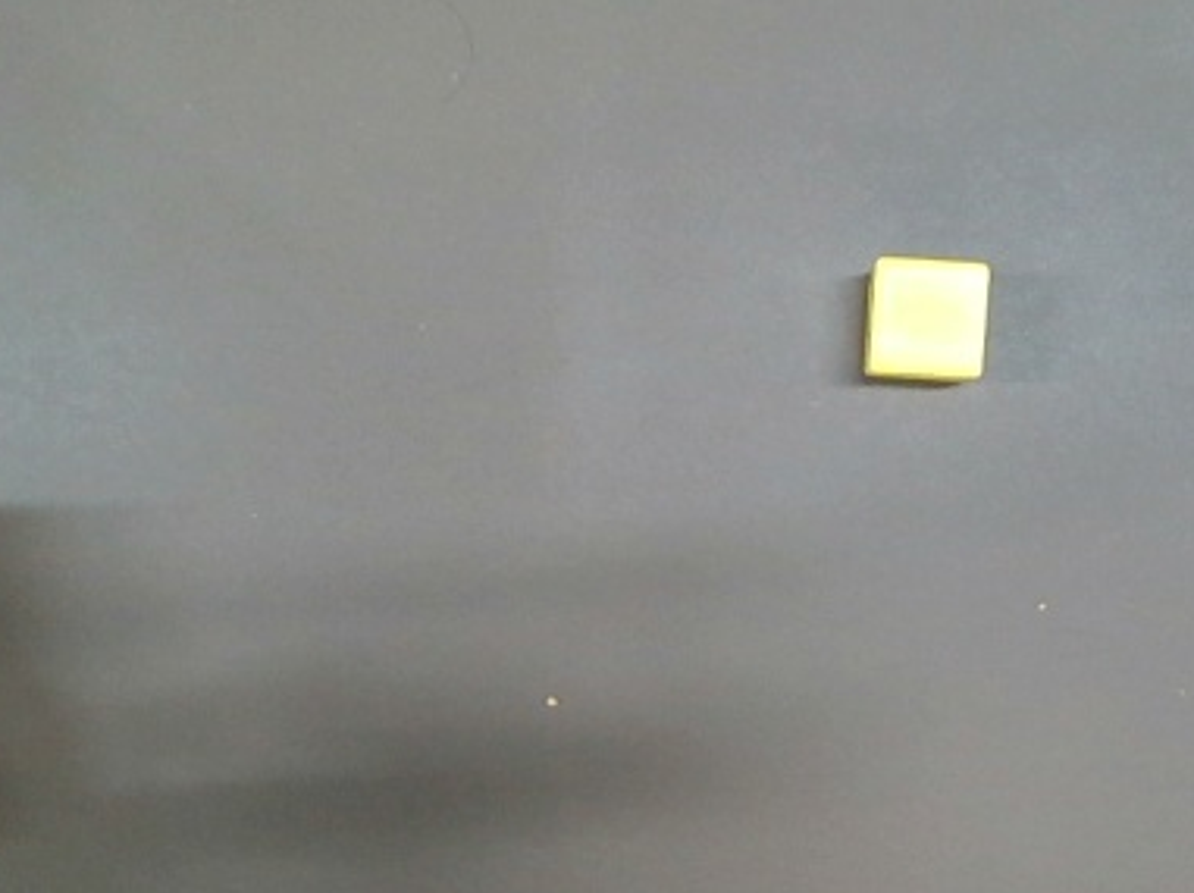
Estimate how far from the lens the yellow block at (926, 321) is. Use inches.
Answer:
I'd say 21.0 in.
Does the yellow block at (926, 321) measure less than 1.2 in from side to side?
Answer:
no
